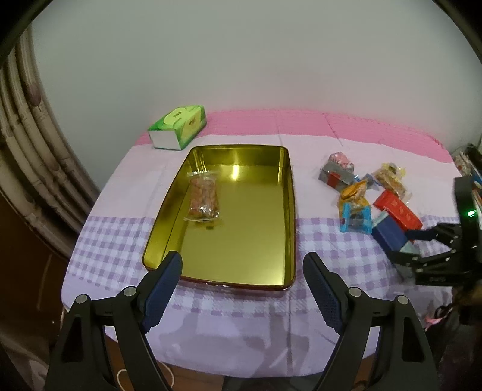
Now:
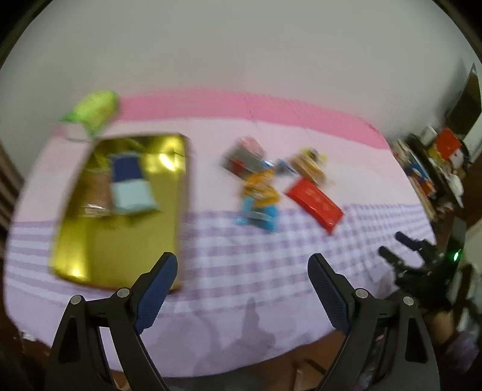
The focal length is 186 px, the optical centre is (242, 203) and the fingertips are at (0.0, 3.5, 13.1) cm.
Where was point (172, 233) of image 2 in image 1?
[283, 236]
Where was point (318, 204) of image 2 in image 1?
[402, 214]
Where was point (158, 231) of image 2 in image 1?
[265, 234]
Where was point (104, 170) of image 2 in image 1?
[204, 175]
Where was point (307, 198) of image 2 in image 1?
[393, 209]
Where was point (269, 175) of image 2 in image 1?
[364, 186]
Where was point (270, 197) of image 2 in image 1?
[365, 207]
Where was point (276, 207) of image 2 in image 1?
[370, 216]
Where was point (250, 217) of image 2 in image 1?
[349, 225]
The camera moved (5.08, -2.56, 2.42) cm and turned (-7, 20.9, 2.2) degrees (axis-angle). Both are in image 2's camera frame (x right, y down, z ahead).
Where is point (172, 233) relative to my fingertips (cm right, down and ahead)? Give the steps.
In image 1: (283, 236)
Lens distortion: too large to triangulate
Estimated depth ~ 23.5 cm
Right of the camera ~ -9.4 cm
Down from the camera ~ 3.9 cm
Offset = (right, down, depth) - fingertips = (-9.4, 3.9, 23.5) - (0.0, 3.5, 13.1) = (-9.4, 0.4, 10.4) cm
Between the fingers? no
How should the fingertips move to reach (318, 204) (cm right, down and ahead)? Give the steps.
In image 1: (402, 214)
Lens distortion: too large to triangulate
Estimated depth ~ 30.0 cm
Right of the camera ~ 13.2 cm
Down from the camera ~ 0.1 cm
Offset = (right, down, depth) - fingertips = (13.2, 0.1, 30.0) - (0.0, 3.5, 13.1) = (13.2, -3.4, 16.9) cm
Between the fingers? no
